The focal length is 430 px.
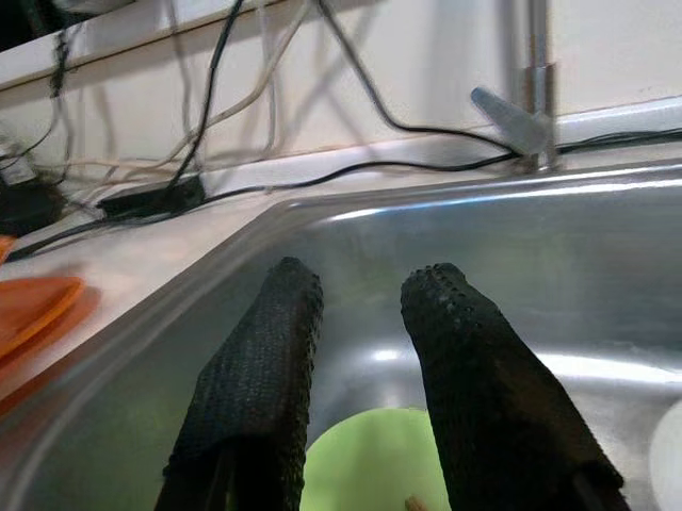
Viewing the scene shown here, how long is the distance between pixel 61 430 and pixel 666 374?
0.423 m

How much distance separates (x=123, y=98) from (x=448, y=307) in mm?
611

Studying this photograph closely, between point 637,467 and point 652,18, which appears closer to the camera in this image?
point 637,467

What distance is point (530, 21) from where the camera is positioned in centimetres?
32.8

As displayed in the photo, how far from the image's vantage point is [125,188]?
60.3 centimetres

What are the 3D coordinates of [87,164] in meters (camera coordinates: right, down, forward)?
(-0.376, -0.126, 0.629)

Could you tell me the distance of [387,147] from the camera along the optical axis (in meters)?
0.468

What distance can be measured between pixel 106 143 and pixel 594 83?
1.996 ft

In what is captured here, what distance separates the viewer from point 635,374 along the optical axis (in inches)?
14.01

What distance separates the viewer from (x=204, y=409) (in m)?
0.060

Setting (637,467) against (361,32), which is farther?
(361,32)

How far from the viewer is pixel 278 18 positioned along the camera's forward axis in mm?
439

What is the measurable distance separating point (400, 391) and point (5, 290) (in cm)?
35.5

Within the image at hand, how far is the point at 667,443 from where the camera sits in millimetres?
268

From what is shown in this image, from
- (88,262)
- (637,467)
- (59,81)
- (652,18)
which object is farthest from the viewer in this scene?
(59,81)

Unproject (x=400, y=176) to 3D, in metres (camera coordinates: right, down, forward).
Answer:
(0.061, -0.077, 0.449)

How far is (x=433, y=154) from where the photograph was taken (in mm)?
446

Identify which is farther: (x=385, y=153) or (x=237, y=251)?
(x=385, y=153)

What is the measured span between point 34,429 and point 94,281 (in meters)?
0.196

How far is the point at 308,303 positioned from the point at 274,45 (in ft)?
1.443

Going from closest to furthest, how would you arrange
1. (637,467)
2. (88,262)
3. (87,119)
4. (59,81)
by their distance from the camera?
(637,467)
(88,262)
(59,81)
(87,119)

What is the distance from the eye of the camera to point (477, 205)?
0.362 meters

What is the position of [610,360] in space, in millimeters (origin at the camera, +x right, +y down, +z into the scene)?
(231, 96, 367)
